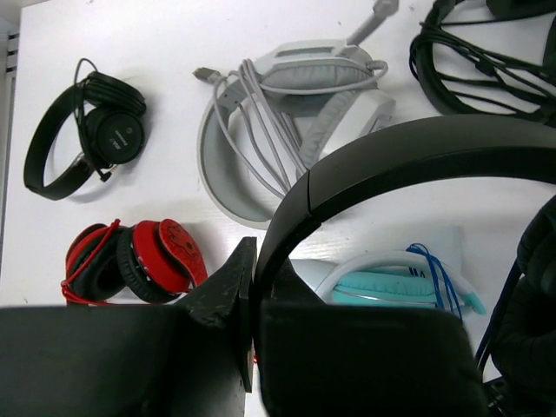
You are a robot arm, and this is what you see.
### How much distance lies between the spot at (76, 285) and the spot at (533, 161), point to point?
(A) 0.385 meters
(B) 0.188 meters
A

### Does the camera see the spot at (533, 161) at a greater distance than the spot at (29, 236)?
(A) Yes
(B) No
B

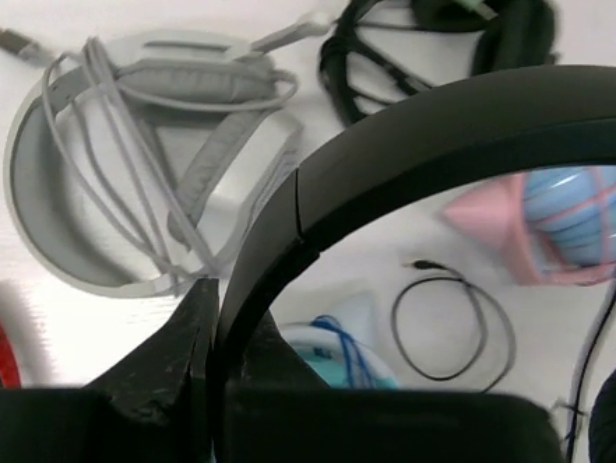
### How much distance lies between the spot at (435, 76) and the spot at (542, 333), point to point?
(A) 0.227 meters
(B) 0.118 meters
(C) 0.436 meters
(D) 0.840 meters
A

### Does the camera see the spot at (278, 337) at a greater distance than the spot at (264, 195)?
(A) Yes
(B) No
B

